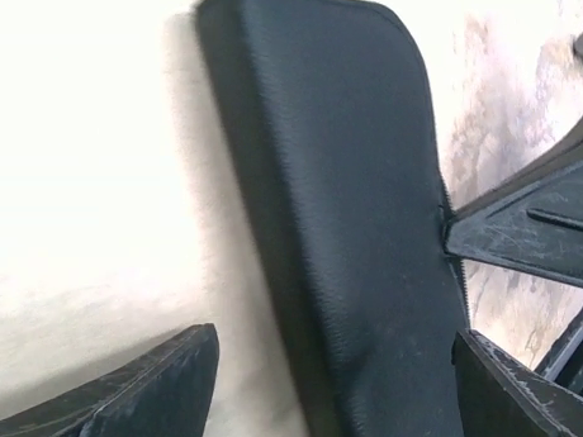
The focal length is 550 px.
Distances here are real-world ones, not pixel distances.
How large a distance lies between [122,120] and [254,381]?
0.08 meters

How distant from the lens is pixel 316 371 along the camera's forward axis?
162 mm

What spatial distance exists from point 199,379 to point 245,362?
0.103 ft

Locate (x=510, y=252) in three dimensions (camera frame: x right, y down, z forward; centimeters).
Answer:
(8.6, 1.3, 20.5)

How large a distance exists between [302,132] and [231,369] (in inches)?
2.81

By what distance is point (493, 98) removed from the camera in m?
0.28

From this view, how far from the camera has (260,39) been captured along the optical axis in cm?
14.9

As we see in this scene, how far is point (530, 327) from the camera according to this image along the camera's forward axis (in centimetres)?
28.8

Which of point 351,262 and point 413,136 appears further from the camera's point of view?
point 413,136

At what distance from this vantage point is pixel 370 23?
18.4 centimetres

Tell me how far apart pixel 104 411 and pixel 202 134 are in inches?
3.56

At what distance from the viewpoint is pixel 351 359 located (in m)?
0.16

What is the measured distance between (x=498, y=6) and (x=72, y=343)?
0.27 m

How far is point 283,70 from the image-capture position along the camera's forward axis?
15.3 centimetres

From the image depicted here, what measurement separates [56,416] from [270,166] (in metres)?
0.09

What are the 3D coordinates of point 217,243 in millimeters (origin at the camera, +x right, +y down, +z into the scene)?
(-21, 8, 161)

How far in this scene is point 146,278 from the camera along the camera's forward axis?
146 mm

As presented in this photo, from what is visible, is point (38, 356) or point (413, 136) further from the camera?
point (413, 136)

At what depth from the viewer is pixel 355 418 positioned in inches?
6.41

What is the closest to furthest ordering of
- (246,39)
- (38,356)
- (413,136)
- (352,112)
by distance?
(38,356)
(246,39)
(352,112)
(413,136)

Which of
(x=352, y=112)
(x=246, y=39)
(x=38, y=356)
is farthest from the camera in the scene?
(x=352, y=112)

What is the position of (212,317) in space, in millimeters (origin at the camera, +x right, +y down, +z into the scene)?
(-22, 28, 157)

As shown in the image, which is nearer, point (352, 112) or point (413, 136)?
point (352, 112)
